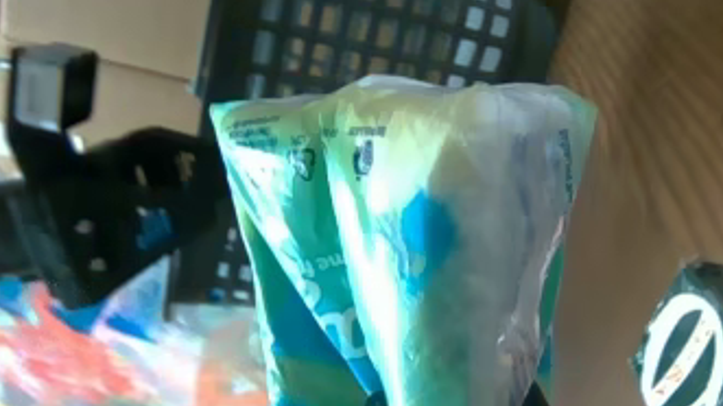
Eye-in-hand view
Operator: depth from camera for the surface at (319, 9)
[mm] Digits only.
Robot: 559
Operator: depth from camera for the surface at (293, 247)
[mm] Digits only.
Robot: 109
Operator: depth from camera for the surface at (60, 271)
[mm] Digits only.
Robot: 373
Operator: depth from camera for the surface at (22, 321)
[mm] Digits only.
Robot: 1217
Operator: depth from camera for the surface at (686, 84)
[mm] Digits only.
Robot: 365
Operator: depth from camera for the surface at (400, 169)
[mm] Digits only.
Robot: 80
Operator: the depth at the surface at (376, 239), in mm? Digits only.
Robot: 82
